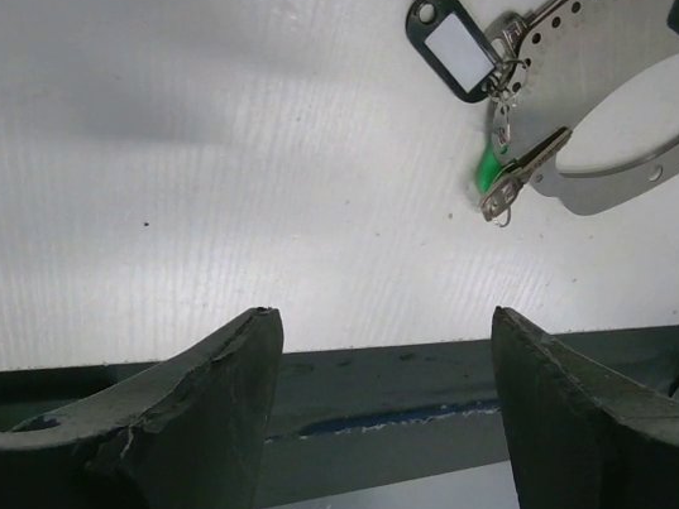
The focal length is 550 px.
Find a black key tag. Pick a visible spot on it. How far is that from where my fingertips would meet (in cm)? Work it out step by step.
Where the fingertips would meet: at (384, 318), depth: about 14.9 cm
Black key tag: at (446, 35), depth: about 19.5 cm
Ahead = object depth - fingertip depth = 19.5 - 14.9 = 4.6 cm
Right of the fingertips: about 2.2 cm
Down from the fingertips: about -9.5 cm
Straight-line distance = sqrt(ahead^2 + right^2 + down^2) = sqrt(4.6^2 + 2.2^2 + (-9.5)^2) = 10.8 cm
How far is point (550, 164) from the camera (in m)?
0.25
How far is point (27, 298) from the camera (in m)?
0.19
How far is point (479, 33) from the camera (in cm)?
19.8
